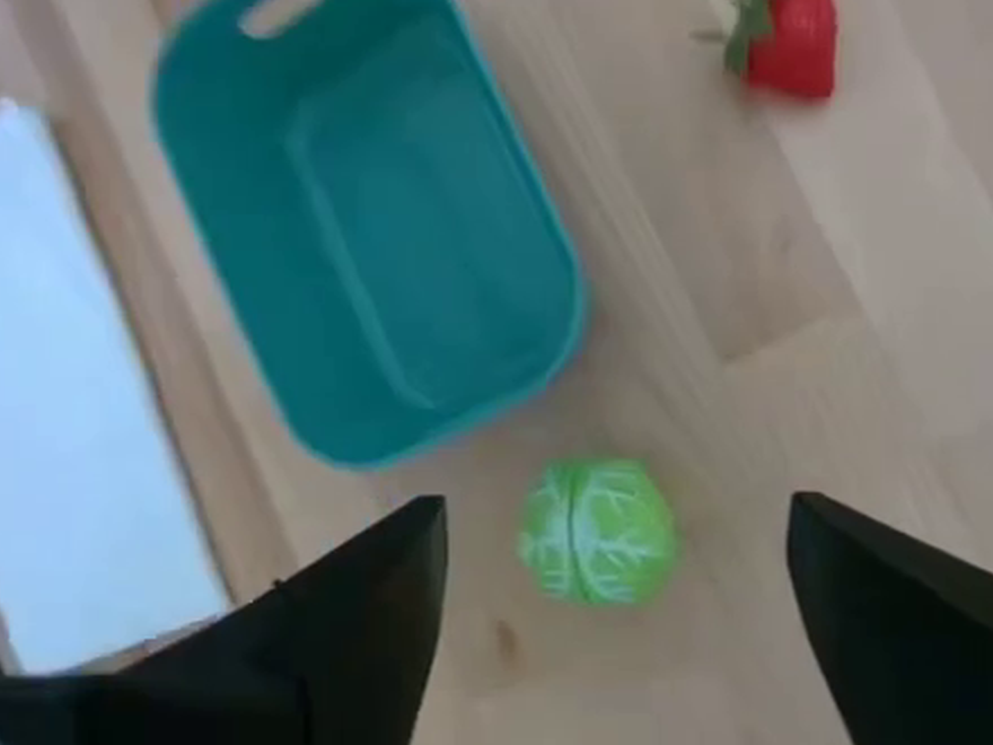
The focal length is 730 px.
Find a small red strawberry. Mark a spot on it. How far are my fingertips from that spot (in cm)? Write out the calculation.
Where the fingertips would meet: at (615, 523), depth ≈ 10.9 cm
Small red strawberry: at (779, 55), depth ≈ 20.9 cm
Ahead = object depth - fingertip depth = 20.9 - 10.9 = 10.0 cm
Right of the fingertips ≈ 5.8 cm
Down from the fingertips ≈ -11.8 cm
Straight-line distance = √(ahead² + right² + down²) = √(10.0² + 5.8² + (-11.8)²) = 16.5 cm
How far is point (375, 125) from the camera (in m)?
0.272
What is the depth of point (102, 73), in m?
0.306
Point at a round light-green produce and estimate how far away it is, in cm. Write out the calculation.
Pixel: (599, 533)
Opposite edges: (522, 532), (673, 532)
Size in the image = 673 - 522 = 151 px
Real size ≈ 4.7 cm
Depth = focal length × real size / size in the image = 730 × 4.7 / 151 = 22.7 cm
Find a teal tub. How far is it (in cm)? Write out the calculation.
Pixel: (393, 258)
Opposite edges: (218, 269), (517, 131)
Size in the image = √((517 - 218)² + (269 - 131)²) = 329 px
Real size ≈ 11.2 cm
Depth = focal length × real size / size in the image = 730 × 11.2 / 329 = 24.9 cm
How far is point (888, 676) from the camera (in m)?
0.079
